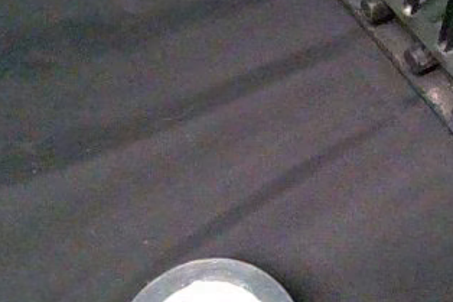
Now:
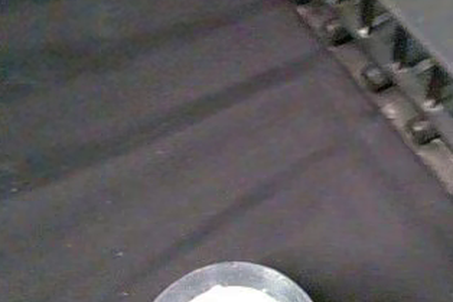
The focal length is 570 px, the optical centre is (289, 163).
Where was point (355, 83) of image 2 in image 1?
[396, 65]
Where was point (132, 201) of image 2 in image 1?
[157, 186]
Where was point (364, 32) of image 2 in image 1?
[408, 10]
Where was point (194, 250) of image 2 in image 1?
[223, 240]
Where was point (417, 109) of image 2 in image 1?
out of view
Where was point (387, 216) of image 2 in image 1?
[431, 208]
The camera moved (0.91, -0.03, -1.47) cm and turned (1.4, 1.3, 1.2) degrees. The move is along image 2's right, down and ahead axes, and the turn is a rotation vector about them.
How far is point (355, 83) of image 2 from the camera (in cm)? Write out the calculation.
Same point in image 1: (396, 65)
Lens distortion: small
Without the rotation = (396, 65) rotated by (-1.4, -1.3, -1.2) degrees = (380, 78)
Disparity in x = 380 − 355 = 25 px
Pixels from centre = 380 − 289 = 91 px
Depth = (focal length × move right − pixels from centre × move ahead) ÷ disparity = (570 × 0.91 − 91 × (-1.47)) ÷ 25 = (518.7 − (-133.77)) ÷ 25 = 652.47 ÷ 25 = 26.1 cm
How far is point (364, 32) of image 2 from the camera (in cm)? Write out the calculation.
Same point in image 1: (408, 10)
Lens distortion: small
Without the rotation = (408, 10) rotated by (-1.4, -1.3, -1.2) degrees = (391, 23)
Disparity in x = 391 − 364 = 27 px
Pixels from centre = 391 − 289 = 102 px
Depth = (focal length × move right − pixels from centre × move ahead) ÷ disparity = (570 × 0.91 − 102 × (-1.47)) ÷ 27 = (518.7 − (-149.94)) ÷ 27 = 668.64 ÷ 27 = 24.8 cm
